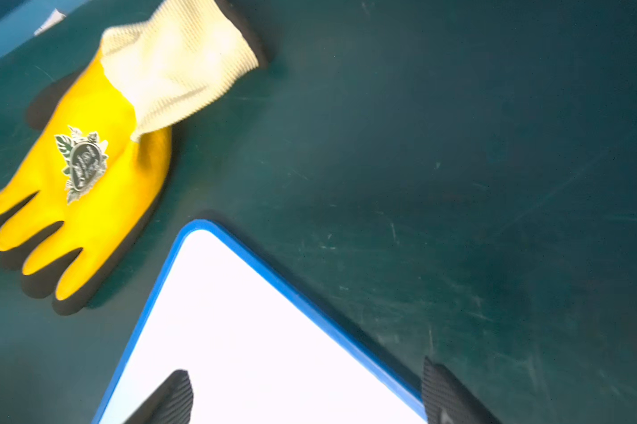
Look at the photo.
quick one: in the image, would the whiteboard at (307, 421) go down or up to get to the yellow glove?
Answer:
Up
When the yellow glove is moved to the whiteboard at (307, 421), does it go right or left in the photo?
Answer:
Right
